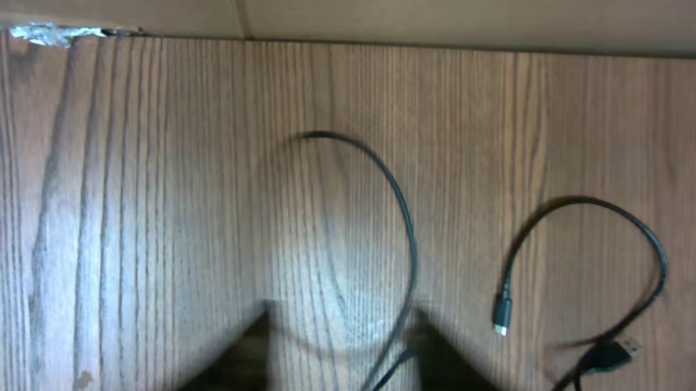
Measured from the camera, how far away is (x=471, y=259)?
0.905 feet

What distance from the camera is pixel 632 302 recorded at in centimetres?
30.1

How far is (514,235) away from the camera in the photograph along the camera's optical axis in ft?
0.92

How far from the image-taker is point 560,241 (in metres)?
0.29

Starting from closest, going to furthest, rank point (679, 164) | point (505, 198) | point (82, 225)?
point (82, 225) → point (505, 198) → point (679, 164)

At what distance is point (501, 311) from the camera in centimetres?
28.0

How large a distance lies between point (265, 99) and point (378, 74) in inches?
3.27

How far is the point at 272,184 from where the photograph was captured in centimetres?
25.0

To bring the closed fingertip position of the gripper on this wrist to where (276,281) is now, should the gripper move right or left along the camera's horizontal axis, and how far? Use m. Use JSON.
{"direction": "left", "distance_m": 0.051}

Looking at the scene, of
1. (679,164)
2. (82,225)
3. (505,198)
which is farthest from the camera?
(679,164)

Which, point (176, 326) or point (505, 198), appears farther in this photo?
point (505, 198)

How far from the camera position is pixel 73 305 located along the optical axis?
0.772 ft

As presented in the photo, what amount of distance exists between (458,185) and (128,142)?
0.23m

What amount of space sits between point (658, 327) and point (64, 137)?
1.602 feet

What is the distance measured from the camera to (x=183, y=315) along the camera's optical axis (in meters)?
0.25

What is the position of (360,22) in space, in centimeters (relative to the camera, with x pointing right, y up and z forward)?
(0.8, 11.6, 23.5)

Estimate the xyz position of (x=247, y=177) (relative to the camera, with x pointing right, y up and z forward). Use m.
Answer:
(-0.071, 0.013, 0.247)

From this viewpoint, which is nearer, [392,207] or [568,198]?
[392,207]

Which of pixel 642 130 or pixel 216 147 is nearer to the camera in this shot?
pixel 216 147

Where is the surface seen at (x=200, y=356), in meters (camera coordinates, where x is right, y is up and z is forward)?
(-0.106, -0.114, 0.250)

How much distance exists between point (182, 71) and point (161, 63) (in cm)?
1.4

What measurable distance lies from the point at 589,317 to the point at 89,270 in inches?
15.22

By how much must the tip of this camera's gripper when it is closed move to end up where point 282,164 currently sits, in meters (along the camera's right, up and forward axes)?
(-0.046, 0.056, 0.155)

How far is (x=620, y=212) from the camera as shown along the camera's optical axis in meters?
0.29

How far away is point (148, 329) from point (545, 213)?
0.31 m

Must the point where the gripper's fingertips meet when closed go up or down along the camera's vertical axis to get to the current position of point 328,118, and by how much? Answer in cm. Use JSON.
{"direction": "up", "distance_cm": 8.9}

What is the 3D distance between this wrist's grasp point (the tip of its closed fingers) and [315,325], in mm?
178
